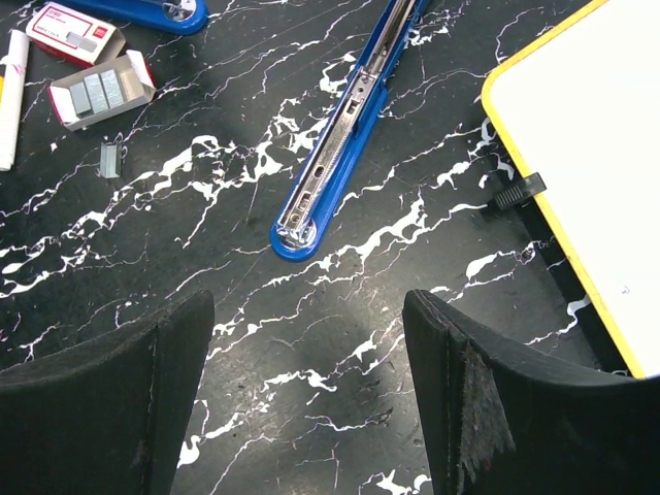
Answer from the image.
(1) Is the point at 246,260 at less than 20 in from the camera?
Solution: Yes.
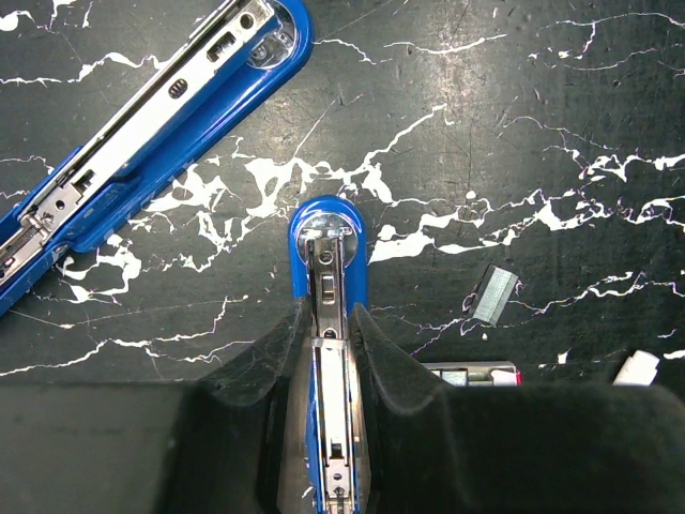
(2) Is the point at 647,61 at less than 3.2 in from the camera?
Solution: No.
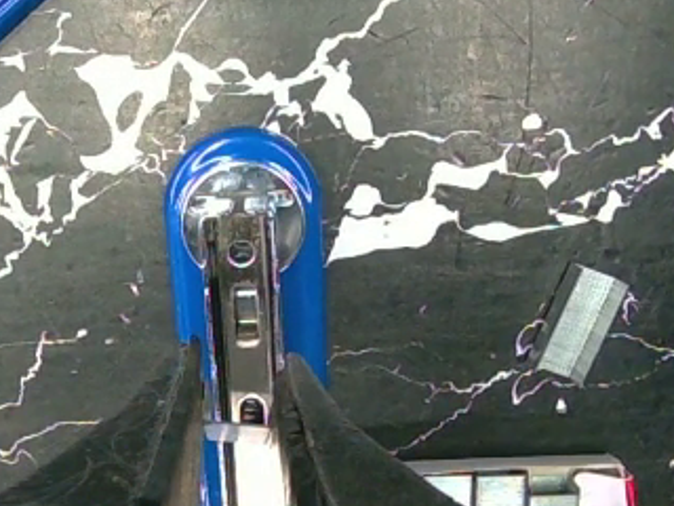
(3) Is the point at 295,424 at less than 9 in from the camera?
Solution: Yes.
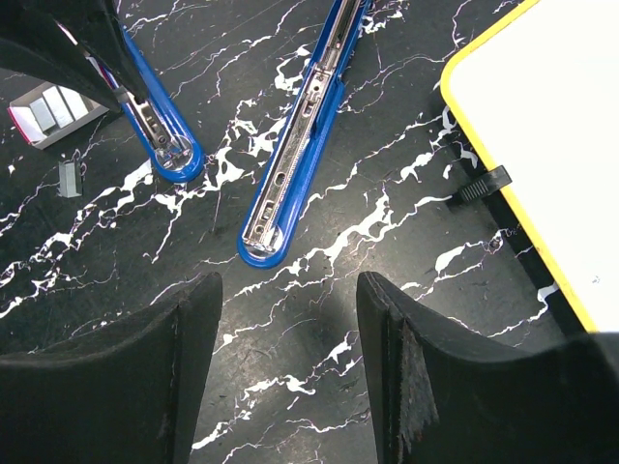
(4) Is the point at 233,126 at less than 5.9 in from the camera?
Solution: No.
